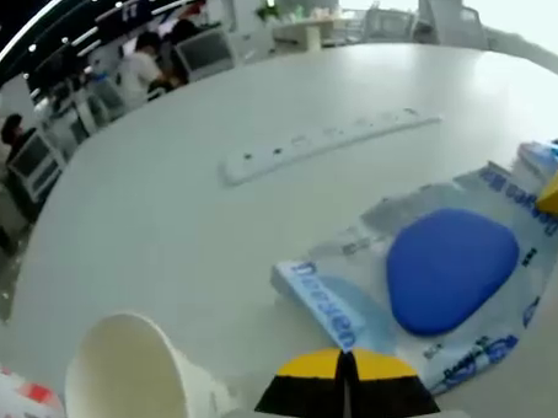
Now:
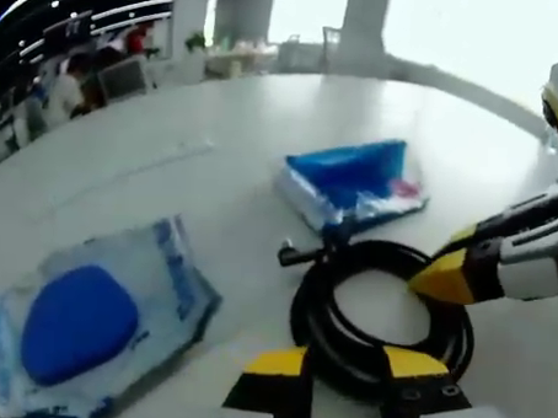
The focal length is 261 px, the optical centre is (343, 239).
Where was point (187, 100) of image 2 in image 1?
[341, 63]
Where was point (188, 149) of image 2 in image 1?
[419, 114]
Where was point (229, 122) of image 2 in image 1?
[424, 91]
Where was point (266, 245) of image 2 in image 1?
hidden
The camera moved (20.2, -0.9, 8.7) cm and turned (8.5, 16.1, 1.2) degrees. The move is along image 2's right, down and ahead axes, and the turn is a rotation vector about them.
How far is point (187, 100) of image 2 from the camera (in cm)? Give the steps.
Same point in image 1: (341, 63)
Lens distortion: too large to triangulate
Depth by eye ≈ 47.0 cm
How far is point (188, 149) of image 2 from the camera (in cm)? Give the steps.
Same point in image 1: (419, 114)
Lens distortion: too large to triangulate
Depth by eye ≈ 27.6 cm
